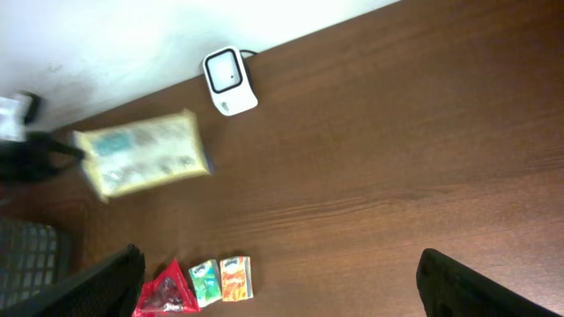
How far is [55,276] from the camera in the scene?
2.147ft

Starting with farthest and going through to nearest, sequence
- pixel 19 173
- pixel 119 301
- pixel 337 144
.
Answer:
pixel 337 144 > pixel 19 173 > pixel 119 301

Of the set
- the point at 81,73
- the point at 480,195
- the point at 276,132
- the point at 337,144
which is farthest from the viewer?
the point at 81,73

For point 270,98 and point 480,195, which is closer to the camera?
point 480,195

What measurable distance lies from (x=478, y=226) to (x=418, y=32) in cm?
39.8

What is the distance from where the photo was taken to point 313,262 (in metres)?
0.516

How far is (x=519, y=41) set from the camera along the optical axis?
0.525 metres

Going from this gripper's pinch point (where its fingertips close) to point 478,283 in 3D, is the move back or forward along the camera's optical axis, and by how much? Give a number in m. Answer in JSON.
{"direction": "back", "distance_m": 0.026}

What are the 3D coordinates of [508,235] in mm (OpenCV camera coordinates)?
(357, 122, 442)

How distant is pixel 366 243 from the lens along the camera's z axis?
1.637 ft

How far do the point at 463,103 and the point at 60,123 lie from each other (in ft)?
3.389

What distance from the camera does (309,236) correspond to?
20.97 inches

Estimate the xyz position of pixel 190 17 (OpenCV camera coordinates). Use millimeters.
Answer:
(-181, -288, 582)

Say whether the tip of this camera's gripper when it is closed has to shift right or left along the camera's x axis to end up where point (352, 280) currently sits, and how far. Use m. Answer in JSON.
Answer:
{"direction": "right", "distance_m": 0.126}

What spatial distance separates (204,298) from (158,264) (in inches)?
5.55

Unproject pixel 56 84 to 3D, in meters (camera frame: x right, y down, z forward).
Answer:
(-0.544, -0.180, 0.691)

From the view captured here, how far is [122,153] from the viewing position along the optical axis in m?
0.509

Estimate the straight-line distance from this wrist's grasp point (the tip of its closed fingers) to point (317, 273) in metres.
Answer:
0.453

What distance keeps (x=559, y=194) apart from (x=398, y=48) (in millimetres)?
372

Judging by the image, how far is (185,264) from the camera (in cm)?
59.1

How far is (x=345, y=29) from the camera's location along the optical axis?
25.45 inches

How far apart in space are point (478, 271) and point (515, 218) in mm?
102

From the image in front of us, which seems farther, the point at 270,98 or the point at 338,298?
the point at 270,98

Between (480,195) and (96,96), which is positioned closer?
(480,195)

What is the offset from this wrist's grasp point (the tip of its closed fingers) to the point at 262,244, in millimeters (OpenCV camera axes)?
(-33, 133, 460)

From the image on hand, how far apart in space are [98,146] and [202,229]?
25.4 cm

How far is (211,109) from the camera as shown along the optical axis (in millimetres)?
693
